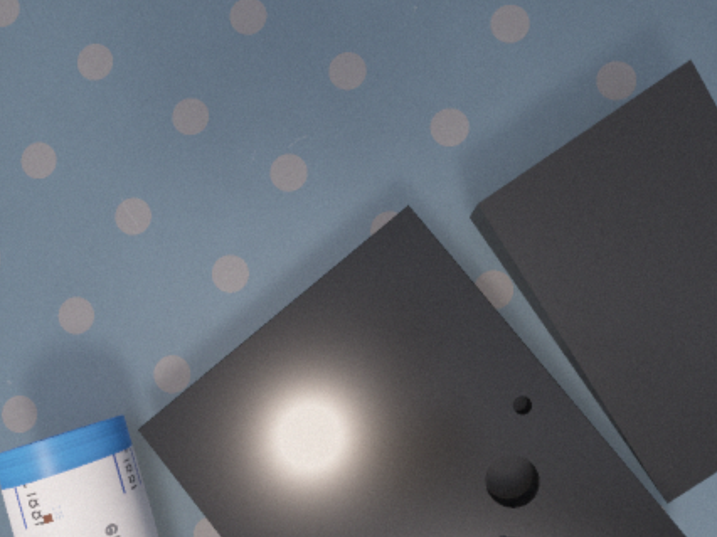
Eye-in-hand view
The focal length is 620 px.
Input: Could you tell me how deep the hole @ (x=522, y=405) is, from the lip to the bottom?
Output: 1.2 cm
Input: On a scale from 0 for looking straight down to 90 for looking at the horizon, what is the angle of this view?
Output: 6°
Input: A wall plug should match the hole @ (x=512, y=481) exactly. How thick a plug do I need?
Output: 2.3 cm
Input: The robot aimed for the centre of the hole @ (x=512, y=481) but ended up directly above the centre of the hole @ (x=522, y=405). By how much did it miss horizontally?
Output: 3.3 cm
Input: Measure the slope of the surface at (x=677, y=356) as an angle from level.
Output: 12°
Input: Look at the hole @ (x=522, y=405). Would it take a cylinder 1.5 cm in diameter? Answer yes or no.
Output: No
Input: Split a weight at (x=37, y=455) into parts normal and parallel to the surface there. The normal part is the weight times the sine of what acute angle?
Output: 81°
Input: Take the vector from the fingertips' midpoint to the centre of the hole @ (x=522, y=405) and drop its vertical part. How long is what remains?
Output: 7.4 cm
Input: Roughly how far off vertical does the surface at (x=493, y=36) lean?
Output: 90°
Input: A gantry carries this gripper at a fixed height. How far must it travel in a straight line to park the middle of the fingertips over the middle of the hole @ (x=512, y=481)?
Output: 7.0 cm
